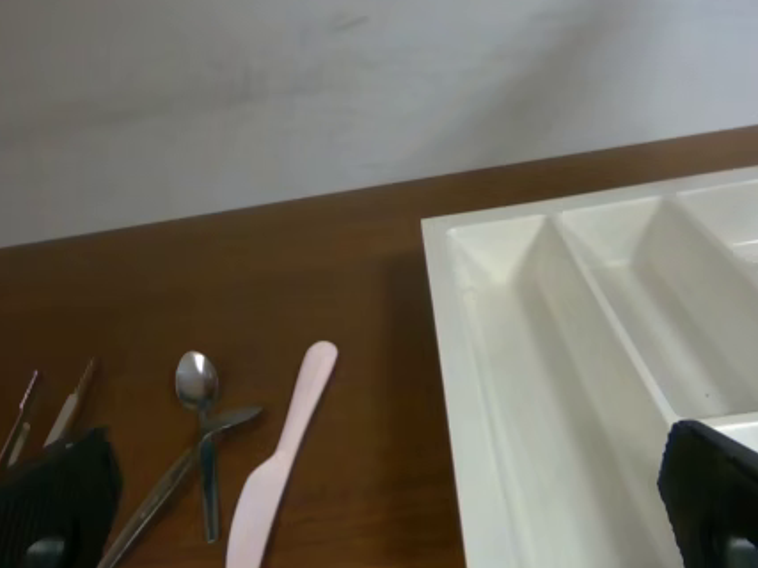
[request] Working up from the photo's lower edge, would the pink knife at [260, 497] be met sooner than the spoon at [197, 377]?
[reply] yes
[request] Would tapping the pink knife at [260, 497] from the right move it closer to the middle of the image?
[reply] no
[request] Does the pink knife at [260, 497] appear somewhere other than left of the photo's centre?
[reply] no
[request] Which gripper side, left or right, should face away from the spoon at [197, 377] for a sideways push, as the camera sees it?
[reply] right
